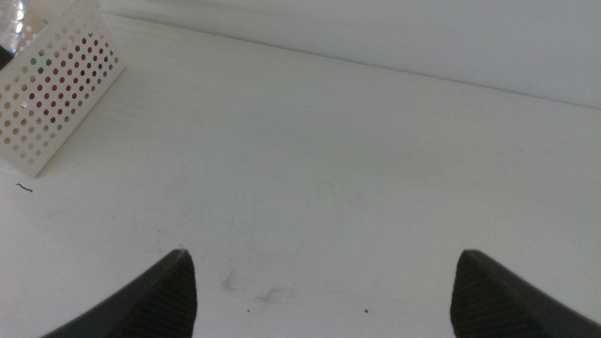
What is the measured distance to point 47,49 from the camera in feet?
1.735

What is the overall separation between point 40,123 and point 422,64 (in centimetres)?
52.2

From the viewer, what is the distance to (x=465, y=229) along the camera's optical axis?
0.481 metres

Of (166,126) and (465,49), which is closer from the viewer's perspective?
(465,49)

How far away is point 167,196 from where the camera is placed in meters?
0.537

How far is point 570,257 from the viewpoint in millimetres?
445

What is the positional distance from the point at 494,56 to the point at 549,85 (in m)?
0.081

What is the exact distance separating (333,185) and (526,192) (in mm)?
224

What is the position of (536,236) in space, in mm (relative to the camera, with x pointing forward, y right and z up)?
(465, 257, -74)

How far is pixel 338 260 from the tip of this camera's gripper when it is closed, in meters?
0.369

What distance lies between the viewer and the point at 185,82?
2.141 ft

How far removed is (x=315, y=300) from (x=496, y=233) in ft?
0.701

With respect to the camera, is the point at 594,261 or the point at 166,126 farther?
the point at 166,126

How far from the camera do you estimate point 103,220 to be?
52.6cm

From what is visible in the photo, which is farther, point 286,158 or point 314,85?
point 314,85

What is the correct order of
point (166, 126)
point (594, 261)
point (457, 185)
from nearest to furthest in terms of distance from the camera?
point (594, 261)
point (457, 185)
point (166, 126)

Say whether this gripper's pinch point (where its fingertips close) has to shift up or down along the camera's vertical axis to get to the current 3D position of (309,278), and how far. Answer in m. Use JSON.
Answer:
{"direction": "down", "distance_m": 0.090}

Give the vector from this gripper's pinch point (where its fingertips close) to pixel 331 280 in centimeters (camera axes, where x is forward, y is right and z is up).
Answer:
(34.6, 2.7, -9.1)

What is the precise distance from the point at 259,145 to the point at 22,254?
0.315 metres

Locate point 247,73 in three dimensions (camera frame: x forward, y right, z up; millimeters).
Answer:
(655, -82, 146)

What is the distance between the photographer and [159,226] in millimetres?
513

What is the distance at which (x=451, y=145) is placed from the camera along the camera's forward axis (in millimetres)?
551

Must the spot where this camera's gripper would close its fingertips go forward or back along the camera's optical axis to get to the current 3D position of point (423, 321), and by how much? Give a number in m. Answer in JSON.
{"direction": "forward", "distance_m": 0.308}

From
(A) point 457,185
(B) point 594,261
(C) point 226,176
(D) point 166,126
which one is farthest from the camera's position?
(D) point 166,126

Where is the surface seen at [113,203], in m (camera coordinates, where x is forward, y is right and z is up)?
(0.538, -0.236, -0.044)

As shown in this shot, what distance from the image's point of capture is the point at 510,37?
0.517 metres

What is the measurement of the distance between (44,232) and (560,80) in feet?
2.188
